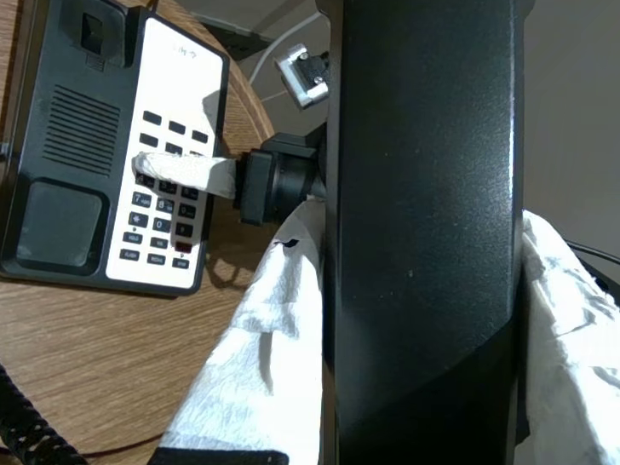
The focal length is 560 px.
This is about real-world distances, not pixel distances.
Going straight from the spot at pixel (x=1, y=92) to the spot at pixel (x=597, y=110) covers 74.8 centimeters.
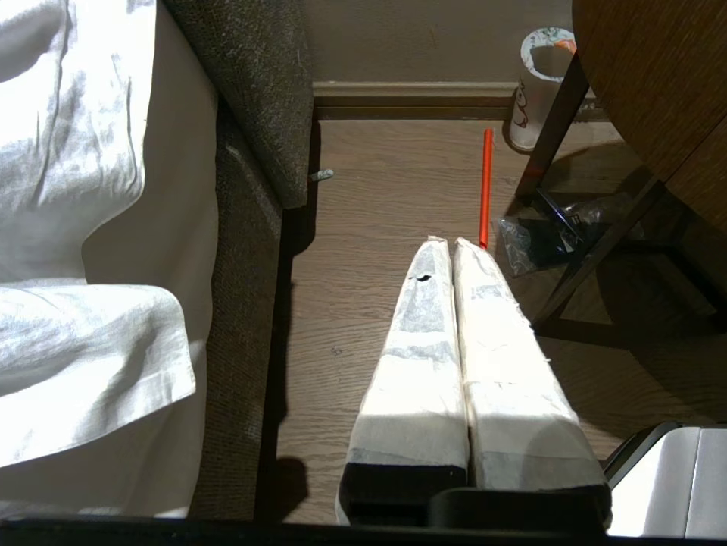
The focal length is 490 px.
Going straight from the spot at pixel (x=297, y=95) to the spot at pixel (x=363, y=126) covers 25.9 centimeters.
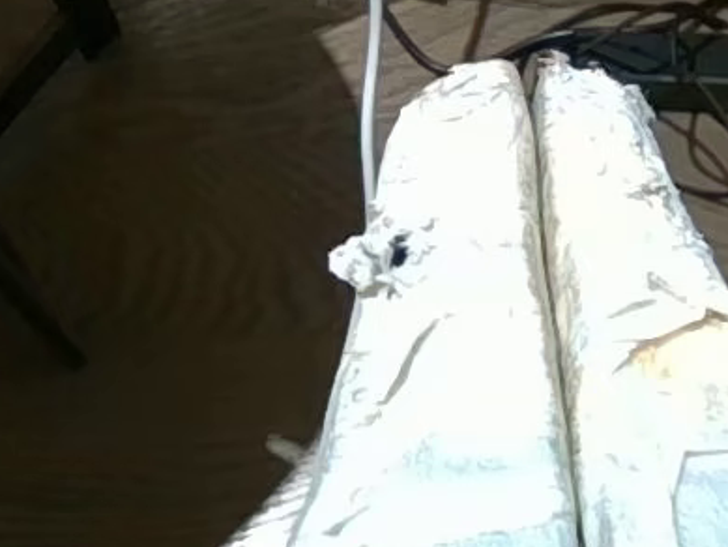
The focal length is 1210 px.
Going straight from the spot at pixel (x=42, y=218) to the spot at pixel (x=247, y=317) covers 14.7 centimeters.
